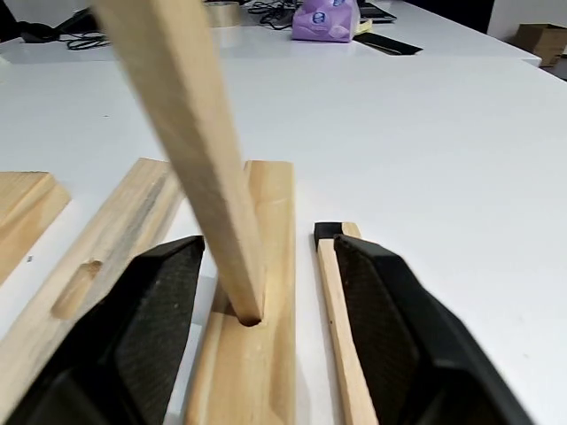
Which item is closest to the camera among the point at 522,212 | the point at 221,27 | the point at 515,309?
the point at 515,309

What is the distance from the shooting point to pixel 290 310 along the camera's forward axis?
0.361 ft

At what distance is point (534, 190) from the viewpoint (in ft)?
0.596

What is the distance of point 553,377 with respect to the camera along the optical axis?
0.332 feet

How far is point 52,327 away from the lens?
4.33 inches

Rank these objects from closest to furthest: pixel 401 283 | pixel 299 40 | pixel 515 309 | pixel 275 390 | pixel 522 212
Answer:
pixel 401 283, pixel 275 390, pixel 515 309, pixel 522 212, pixel 299 40

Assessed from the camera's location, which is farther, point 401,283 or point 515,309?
point 515,309

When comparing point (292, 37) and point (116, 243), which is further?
point (292, 37)

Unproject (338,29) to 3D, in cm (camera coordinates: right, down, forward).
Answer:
(11.6, -36.4, 49.6)

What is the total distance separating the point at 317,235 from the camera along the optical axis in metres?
0.152

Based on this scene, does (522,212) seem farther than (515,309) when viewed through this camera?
Yes

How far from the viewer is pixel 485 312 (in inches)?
4.81

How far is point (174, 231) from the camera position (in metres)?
0.168

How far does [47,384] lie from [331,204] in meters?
0.160

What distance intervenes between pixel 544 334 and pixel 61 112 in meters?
0.446

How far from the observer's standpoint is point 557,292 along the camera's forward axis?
0.128m

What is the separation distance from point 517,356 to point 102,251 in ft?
0.630

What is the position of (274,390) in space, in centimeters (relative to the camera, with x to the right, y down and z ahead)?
(-0.1, 5.5, 9.0)

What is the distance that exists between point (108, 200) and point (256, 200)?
0.088m

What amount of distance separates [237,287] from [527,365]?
119mm

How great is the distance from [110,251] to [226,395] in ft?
0.304

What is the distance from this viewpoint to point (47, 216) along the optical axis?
171mm

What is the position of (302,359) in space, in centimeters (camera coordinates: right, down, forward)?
(1.1, 5.5, 11.1)
